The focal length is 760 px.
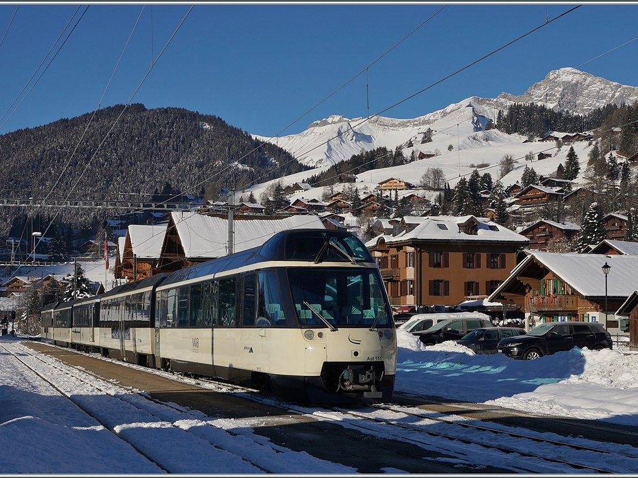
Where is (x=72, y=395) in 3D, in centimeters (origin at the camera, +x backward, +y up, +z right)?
(-1785, -370, -583)

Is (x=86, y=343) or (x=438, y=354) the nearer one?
(x=438, y=354)

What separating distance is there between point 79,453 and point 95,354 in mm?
33713

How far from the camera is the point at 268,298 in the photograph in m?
15.2

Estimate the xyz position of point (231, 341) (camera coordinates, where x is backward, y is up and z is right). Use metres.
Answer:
(-17.09, -2.32, -1.98)

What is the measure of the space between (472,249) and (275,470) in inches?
2579

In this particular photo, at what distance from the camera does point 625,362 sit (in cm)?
2052

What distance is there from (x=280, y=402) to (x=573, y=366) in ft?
30.9

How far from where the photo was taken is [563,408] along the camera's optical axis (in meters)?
14.6

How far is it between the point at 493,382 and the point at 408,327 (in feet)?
83.5

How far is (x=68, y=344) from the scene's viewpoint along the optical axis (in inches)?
2130

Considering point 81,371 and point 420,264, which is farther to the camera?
point 420,264

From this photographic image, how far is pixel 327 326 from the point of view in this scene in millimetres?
14277

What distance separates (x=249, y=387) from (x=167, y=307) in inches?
264

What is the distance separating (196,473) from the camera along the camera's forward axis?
8245 millimetres

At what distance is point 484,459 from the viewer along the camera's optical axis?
9.24 meters

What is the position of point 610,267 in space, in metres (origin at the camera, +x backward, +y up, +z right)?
(-45.88, -1.70, 17.35)

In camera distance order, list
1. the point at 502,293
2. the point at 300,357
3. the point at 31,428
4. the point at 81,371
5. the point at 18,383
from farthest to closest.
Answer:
the point at 502,293, the point at 81,371, the point at 18,383, the point at 300,357, the point at 31,428

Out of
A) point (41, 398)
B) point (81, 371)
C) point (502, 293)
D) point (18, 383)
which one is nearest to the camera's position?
point (41, 398)

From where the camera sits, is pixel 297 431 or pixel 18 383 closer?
pixel 297 431

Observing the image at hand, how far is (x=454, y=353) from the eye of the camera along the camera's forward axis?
2635 centimetres

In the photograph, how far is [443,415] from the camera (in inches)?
520

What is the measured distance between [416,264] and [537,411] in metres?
56.4
